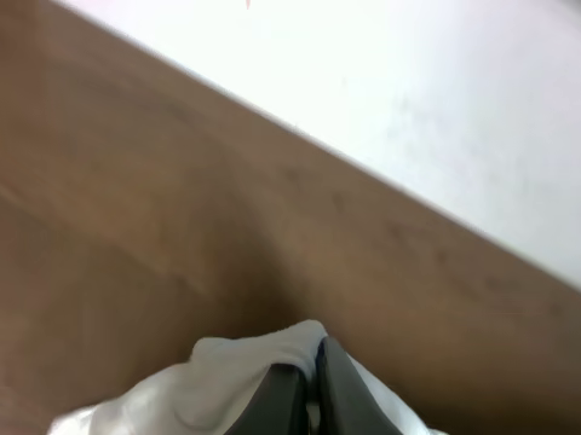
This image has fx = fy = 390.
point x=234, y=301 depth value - 481 millimetres.
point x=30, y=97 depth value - 549 millimetres.
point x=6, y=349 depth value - 377 millimetres.
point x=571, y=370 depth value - 606 millimetres.
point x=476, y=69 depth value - 521 millimetres.
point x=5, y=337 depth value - 382 millimetres.
